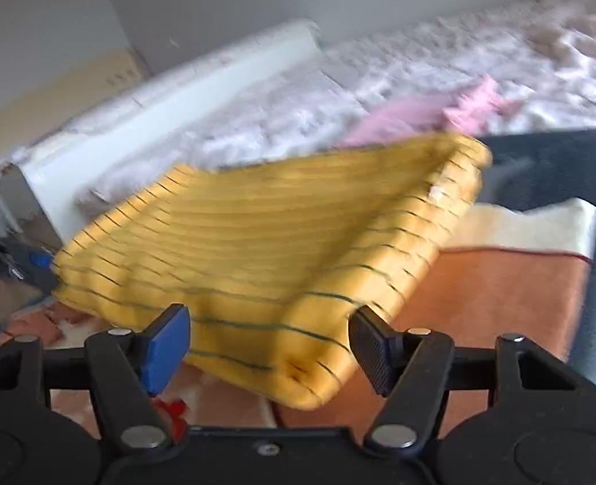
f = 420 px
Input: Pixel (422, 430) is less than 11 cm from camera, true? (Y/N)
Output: Y
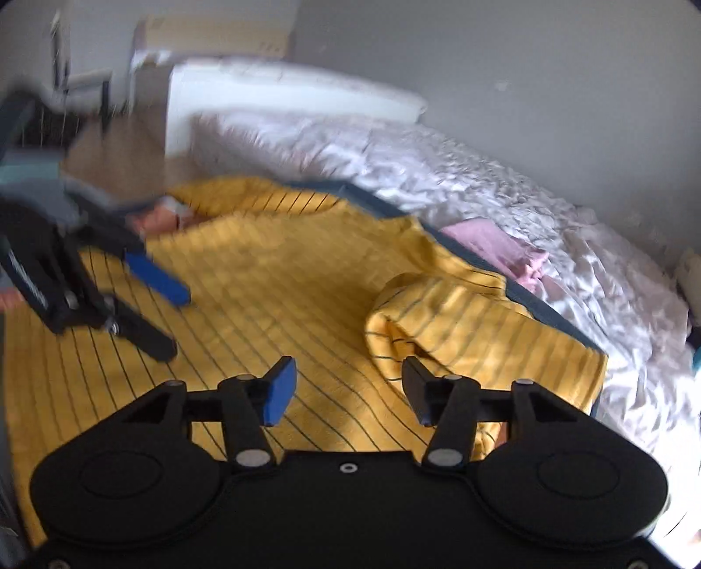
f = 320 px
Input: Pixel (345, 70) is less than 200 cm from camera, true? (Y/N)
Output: N
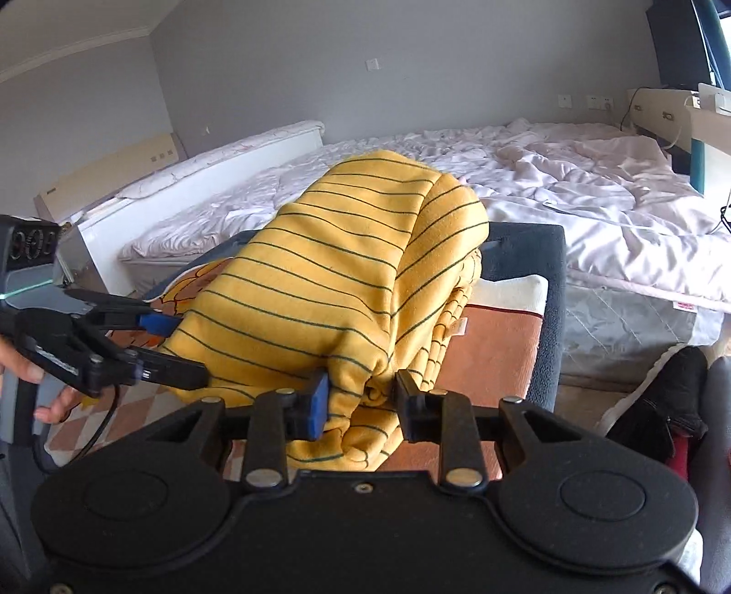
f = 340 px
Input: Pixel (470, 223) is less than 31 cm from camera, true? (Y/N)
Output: Y
